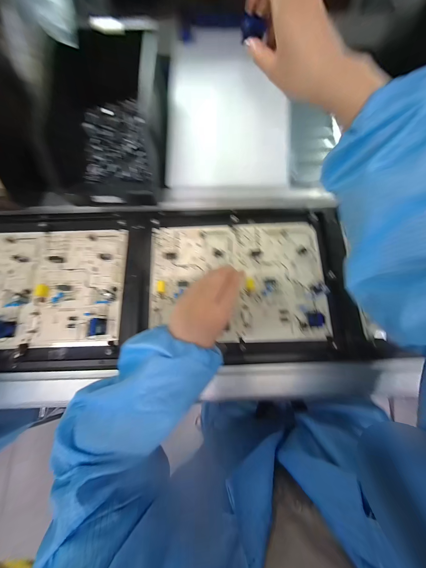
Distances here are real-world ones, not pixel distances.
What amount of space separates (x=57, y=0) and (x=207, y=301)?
41.9 cm

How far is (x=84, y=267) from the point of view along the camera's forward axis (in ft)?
1.100

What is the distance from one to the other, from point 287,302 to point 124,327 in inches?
10.55

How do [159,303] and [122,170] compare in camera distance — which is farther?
[122,170]

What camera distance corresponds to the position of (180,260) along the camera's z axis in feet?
1.105

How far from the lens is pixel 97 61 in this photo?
35.1 cm

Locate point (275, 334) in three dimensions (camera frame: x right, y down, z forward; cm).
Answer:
(9.9, 8.1, 30.8)

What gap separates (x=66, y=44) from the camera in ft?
0.855

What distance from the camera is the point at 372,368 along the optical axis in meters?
0.286

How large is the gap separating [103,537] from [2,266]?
40.7 cm

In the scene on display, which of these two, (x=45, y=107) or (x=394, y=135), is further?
(x=45, y=107)

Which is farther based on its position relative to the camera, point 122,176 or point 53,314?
point 122,176

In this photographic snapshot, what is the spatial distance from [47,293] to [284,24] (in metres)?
0.459

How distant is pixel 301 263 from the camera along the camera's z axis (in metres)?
0.334

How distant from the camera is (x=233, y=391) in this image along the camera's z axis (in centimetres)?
43.8

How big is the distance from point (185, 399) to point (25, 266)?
1.157 ft

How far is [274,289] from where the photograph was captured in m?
0.325

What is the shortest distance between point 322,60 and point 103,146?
349 millimetres

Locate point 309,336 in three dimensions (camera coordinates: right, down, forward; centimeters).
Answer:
(15.2, 8.3, 30.6)

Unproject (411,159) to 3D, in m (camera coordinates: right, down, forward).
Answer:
(0.182, -0.114, 0.178)

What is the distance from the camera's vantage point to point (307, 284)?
12.72 inches

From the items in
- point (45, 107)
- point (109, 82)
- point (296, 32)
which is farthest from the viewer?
point (109, 82)

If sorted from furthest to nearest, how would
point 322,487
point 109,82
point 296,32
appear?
point 109,82, point 296,32, point 322,487
